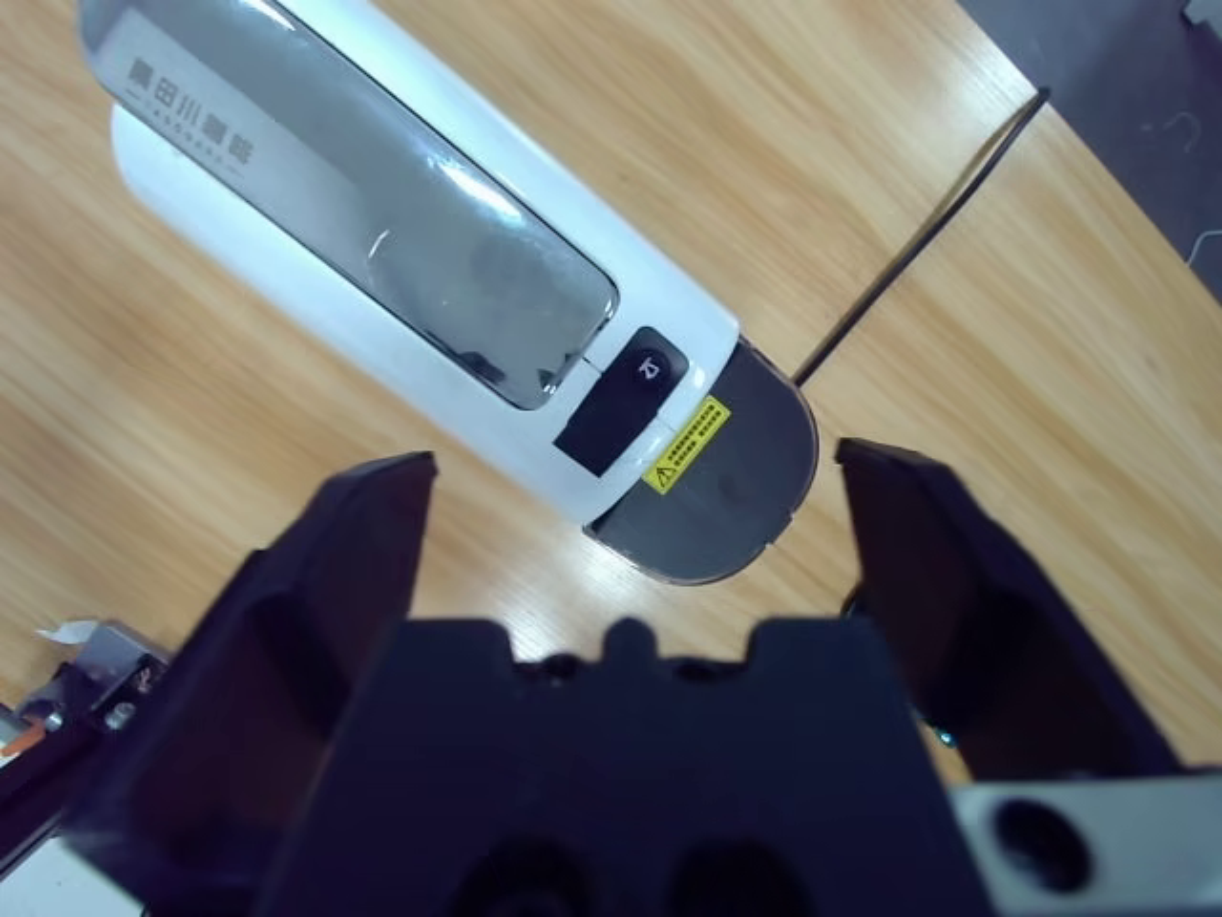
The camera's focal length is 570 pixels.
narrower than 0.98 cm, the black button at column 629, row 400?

no

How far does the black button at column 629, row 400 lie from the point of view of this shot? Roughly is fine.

roughly 18 cm

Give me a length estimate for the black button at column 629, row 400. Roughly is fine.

roughly 5 cm

